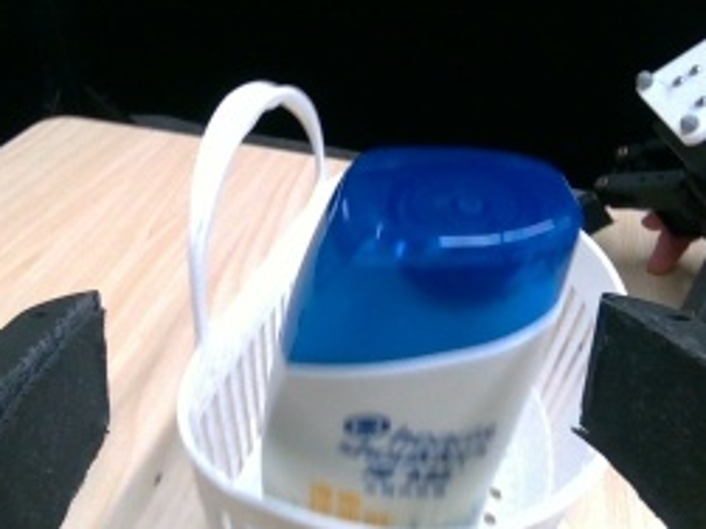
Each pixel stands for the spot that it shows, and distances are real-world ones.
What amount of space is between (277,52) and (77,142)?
955mm

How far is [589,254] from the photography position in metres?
0.23

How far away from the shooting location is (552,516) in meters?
0.14

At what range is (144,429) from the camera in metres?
0.26

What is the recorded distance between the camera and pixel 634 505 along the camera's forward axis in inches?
10.03

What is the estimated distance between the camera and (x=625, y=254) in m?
0.38

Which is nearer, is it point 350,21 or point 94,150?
point 94,150

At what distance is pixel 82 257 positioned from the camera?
35.4cm

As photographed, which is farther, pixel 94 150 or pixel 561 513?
pixel 94 150

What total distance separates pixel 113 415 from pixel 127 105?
1.49 metres

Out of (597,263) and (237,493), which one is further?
(597,263)

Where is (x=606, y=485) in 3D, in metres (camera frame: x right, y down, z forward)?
(0.104, 0.092, 0.261)

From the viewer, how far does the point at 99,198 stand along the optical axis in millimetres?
405

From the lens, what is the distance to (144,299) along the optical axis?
12.96 inches

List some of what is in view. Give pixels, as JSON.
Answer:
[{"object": "blue cap", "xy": [414, 347]}]

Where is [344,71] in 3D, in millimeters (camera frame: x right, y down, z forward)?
(-22, -407, 1308)

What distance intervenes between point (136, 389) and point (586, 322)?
0.20 meters

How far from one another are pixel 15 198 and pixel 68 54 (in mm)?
1186
